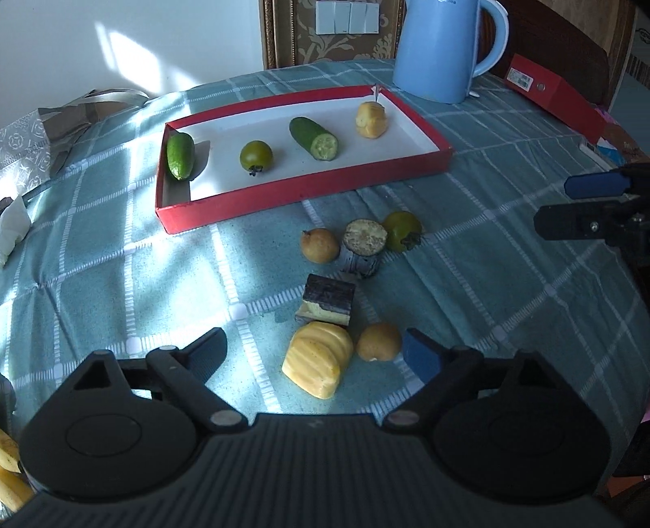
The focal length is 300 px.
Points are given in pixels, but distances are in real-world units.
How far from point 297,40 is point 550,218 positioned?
0.678 m

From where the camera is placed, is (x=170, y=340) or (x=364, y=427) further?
(x=170, y=340)

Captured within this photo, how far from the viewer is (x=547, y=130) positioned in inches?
17.80

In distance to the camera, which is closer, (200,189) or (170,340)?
(170,340)

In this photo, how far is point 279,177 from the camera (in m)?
0.309

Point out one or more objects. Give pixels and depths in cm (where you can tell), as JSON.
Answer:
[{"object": "green tomato", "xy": [401, 230], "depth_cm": 23.5}, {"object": "red tray", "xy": [309, 191], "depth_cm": 27.8}, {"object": "small cucumber", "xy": [181, 155], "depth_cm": 29.4}, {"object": "red box", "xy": [556, 96]}, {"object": "cut cucumber", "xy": [313, 137], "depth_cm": 30.6}]

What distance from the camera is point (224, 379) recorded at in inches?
7.35

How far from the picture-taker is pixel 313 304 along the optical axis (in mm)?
192

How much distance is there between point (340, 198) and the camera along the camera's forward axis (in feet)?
0.956

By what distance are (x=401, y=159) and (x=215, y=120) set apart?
25.0 cm

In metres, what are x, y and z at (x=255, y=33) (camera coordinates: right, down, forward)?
(-0.144, -0.545, 0.578)

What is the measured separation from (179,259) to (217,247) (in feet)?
0.116

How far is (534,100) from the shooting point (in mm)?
493

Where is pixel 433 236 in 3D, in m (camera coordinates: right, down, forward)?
(0.110, -0.020, 0.267)

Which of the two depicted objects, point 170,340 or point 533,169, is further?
point 533,169

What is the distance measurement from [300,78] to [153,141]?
0.303m

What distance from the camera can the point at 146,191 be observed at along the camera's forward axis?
0.996 feet

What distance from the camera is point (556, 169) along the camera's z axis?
35.9 cm
